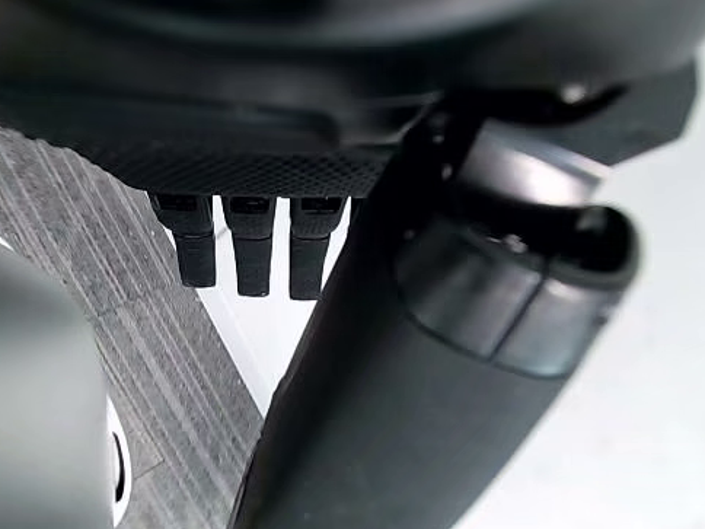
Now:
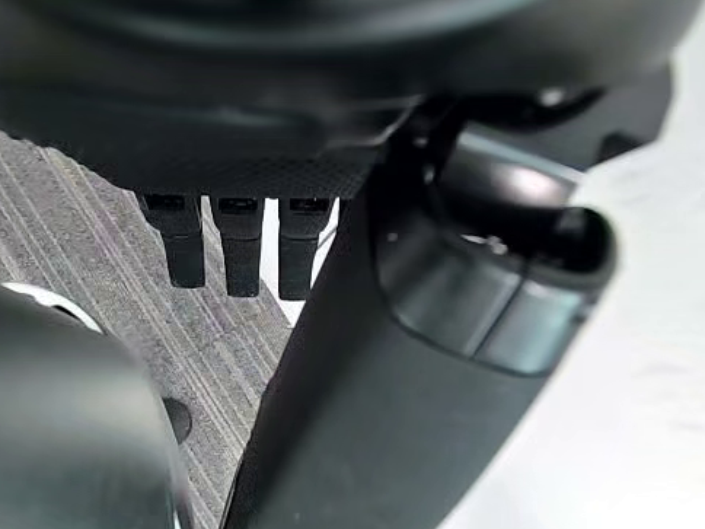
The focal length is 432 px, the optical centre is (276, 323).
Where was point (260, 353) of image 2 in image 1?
[163, 323]
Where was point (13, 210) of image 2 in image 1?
out of view
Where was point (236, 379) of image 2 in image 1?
[137, 348]
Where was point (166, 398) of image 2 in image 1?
hidden
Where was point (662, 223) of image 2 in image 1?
hidden
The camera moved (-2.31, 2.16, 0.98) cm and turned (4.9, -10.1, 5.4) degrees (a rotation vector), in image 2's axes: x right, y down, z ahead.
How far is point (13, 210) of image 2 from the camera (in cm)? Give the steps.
Match in image 1: out of view, so can't triangulate
Estimated depth: about 58.6 cm
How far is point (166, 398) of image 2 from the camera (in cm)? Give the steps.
Match in image 1: hidden, so can't triangulate
Estimated depth: about 58.0 cm
